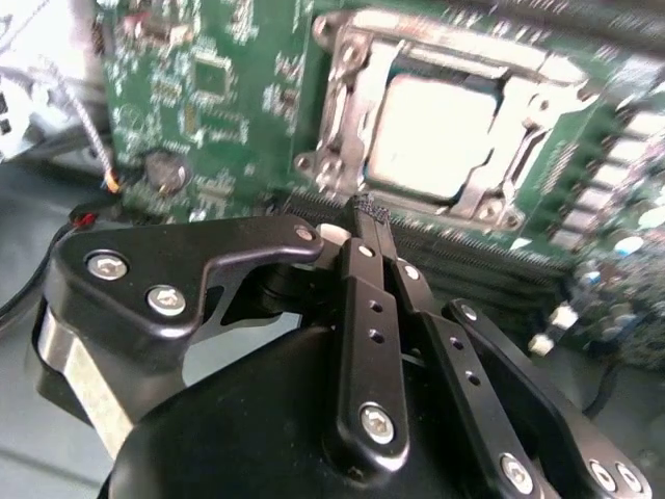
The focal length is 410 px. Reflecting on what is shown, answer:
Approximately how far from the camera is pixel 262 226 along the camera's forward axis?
0.356 feet

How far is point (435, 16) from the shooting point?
0.452ft

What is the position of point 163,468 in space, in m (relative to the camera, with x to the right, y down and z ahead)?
(-0.021, 0.028, 0.051)

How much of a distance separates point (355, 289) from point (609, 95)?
0.120 m

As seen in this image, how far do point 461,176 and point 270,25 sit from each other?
93 mm

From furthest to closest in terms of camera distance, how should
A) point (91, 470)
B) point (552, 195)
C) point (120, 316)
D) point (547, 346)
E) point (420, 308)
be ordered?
1. point (547, 346)
2. point (552, 195)
3. point (91, 470)
4. point (420, 308)
5. point (120, 316)

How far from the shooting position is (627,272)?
18.1 cm

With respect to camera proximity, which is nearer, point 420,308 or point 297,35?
point 420,308

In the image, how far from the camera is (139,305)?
67 mm

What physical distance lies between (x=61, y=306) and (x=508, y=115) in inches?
5.76

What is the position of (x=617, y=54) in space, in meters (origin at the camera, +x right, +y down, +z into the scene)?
(0.094, -0.063, 0.134)

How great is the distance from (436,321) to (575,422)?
0.118ft

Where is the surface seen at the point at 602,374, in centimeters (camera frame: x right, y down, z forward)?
(13.6, 6.4, 20.5)

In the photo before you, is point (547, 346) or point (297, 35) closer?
point (297, 35)

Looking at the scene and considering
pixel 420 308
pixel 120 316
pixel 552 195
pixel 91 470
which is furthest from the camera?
pixel 552 195

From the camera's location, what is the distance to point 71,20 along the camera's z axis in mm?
183

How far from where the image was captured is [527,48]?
0.451ft

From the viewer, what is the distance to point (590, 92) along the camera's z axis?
142 millimetres

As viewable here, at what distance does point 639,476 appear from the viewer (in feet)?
0.270

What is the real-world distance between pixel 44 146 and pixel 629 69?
277mm

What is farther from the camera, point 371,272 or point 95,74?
point 95,74

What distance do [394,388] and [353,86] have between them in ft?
0.389

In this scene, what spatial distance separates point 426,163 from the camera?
16.3 centimetres
